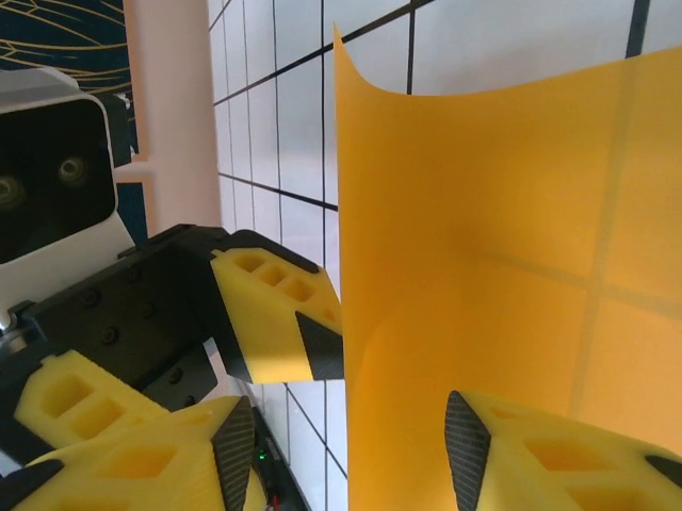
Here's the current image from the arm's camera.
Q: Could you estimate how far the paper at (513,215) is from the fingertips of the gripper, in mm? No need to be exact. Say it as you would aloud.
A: ninety-four millimetres
